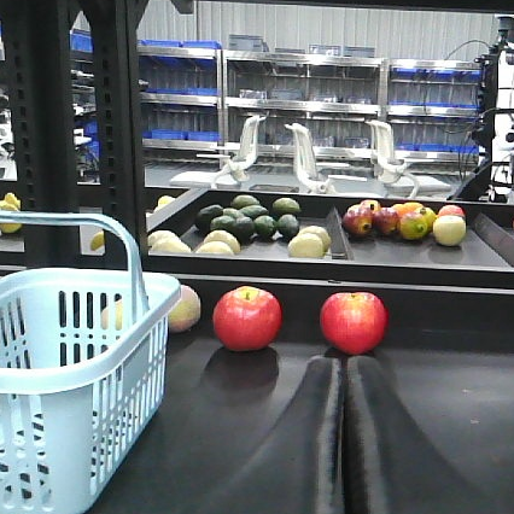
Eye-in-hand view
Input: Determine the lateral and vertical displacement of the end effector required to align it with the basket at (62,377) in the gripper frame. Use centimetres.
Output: Left 20.6 centimetres, then down 17.7 centimetres
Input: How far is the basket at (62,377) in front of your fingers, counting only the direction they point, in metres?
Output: 0.289 metres
